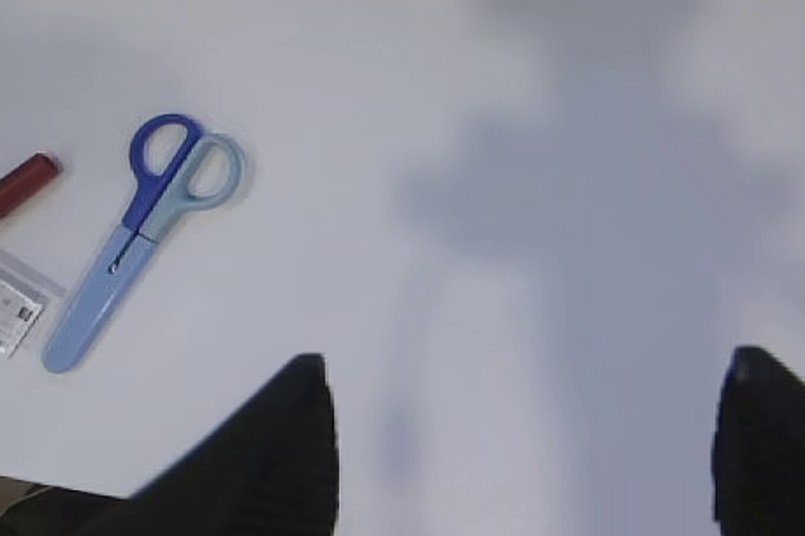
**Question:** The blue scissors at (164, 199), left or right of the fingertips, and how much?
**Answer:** Around 15.2 cm left.

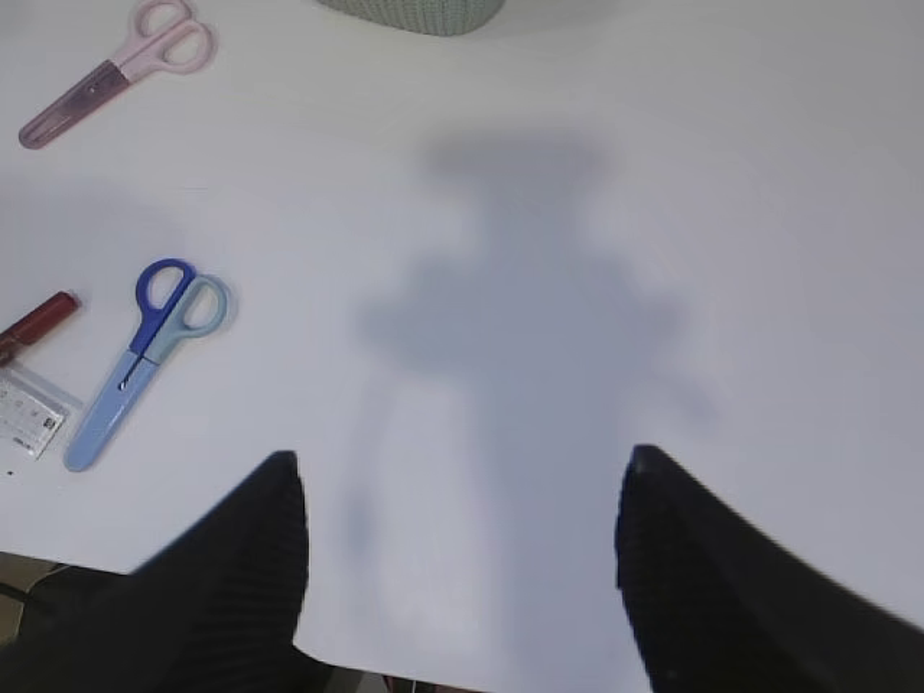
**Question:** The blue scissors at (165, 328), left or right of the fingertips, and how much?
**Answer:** Around 15.2 cm left.

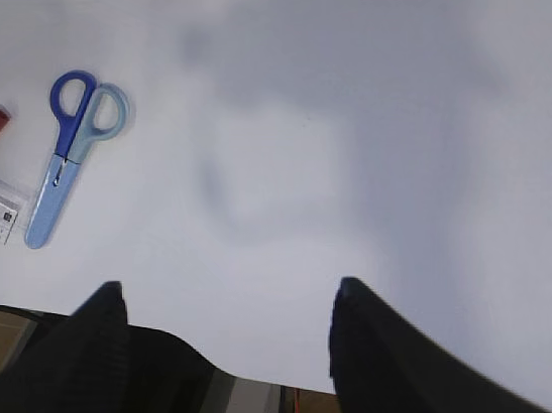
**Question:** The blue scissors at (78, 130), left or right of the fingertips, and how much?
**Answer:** Around 9.1 cm left.

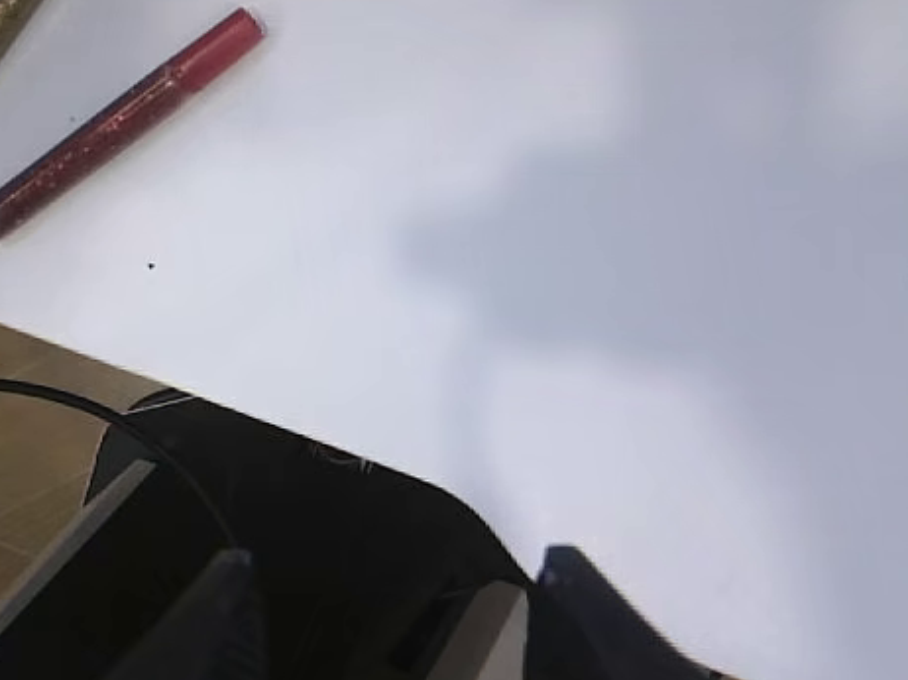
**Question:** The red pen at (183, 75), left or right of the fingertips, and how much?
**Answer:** Around 6.7 cm left.

